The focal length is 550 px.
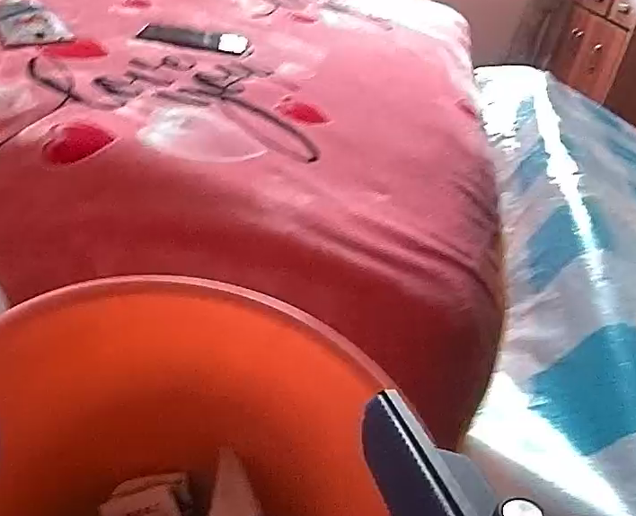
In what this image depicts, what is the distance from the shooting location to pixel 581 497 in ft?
0.459

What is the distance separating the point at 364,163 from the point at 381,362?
199 millimetres

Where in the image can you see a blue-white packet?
[30, 21]

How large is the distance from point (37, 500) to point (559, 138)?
41.7 centimetres

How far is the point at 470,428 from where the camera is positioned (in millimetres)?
189

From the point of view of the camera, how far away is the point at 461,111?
68.7cm

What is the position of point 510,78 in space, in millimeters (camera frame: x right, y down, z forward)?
(213, -184, 540)

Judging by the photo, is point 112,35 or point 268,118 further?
point 112,35

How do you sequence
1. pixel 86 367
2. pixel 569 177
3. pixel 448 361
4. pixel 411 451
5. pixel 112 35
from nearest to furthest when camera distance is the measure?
pixel 411 451 < pixel 86 367 < pixel 569 177 < pixel 448 361 < pixel 112 35

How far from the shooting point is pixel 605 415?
0.165 metres

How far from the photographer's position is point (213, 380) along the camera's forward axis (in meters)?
0.273

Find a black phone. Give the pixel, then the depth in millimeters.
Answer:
(191,37), 660 millimeters

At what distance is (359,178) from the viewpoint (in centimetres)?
44.8

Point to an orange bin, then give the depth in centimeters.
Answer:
(151,354), 25.2 centimeters

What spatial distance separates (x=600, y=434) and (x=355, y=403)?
11.9 cm

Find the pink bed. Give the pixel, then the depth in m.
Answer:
(97, 102), 0.428 m

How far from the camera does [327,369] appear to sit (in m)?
0.253

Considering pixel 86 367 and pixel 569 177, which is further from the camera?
pixel 569 177

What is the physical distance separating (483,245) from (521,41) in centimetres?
249.5

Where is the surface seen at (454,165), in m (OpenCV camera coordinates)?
(0.141, -0.091, 0.540)

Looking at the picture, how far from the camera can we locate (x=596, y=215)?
10.70 inches
